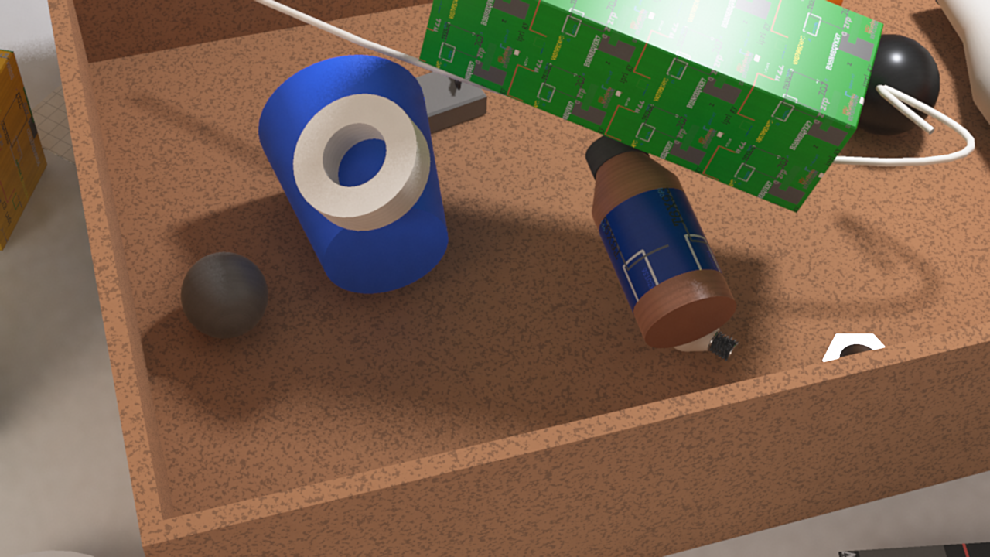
Question: What's the z-distance of the bottle at 657,247 from the camera? A rough figure will do.
Answer: around 70 cm

Question: How far is the surface at 97,478 from where the picture was taken? A rough figure will do.
Answer: around 70 cm

Question: How much distance separates the camera from the ball at 224,295? A rough figure will do.
Answer: around 72 cm

Question: Quick one: depth of the surface at 281,79? A rough figure will do.
Answer: around 86 cm

Question: Depth reading at the surface at 138,244? A rough figure will do.
Answer: around 78 cm

